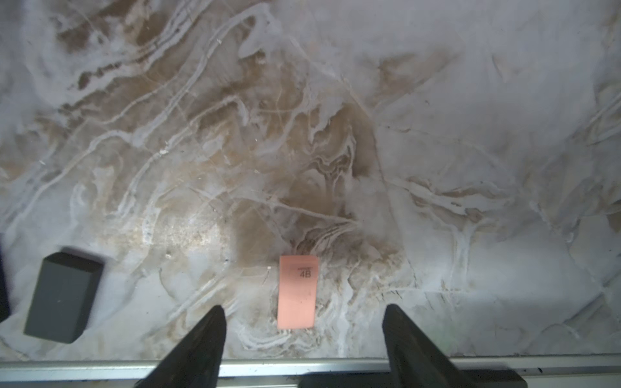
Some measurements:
What distance lies between the pink eraser at (298, 290) and the tips of the gripper? No need to be exact.
approx. 2 inches
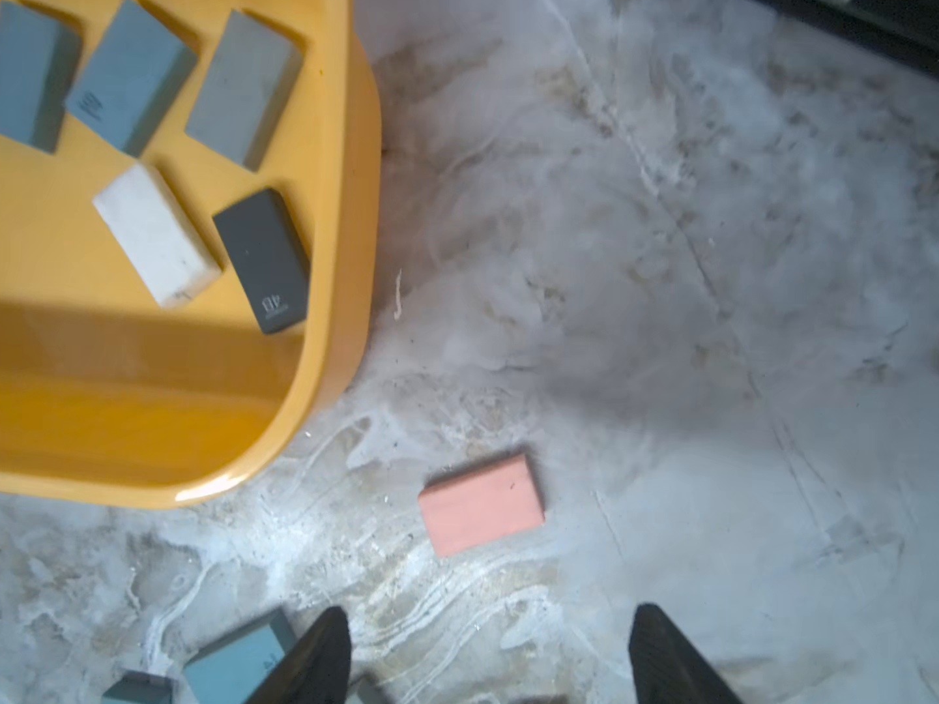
What distance lies between the pink eraser and the tips of the gripper? No need to be exact.
approx. 3 inches
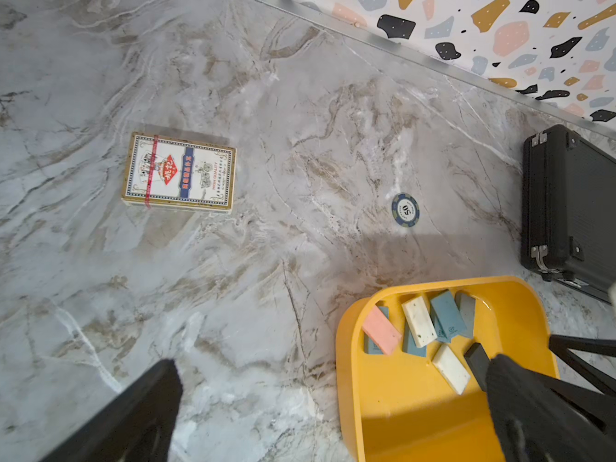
What distance lies between the card pack and the tips of the gripper? No need to be exact.
approx. 9 inches
